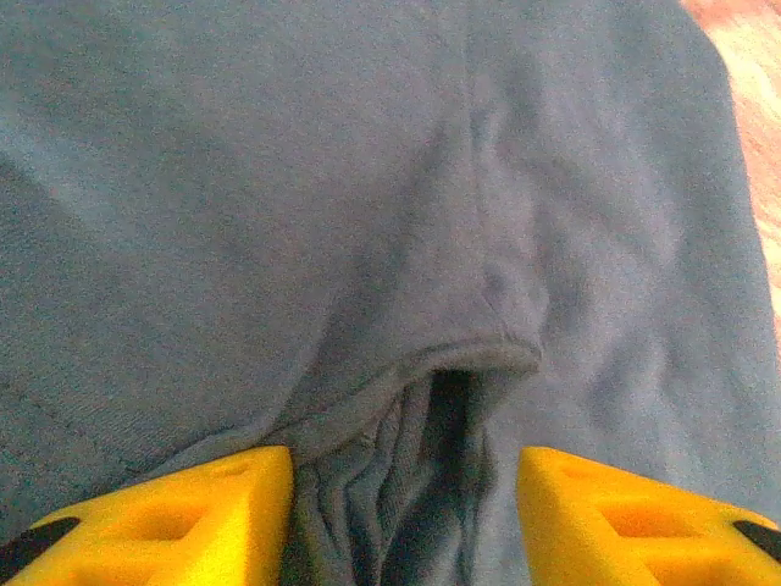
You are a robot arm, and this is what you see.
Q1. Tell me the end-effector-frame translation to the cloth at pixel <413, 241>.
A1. 0.2 centimeters right, then 3.7 centimeters up, then 3.0 centimeters forward.

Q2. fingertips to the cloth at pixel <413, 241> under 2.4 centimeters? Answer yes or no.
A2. No.

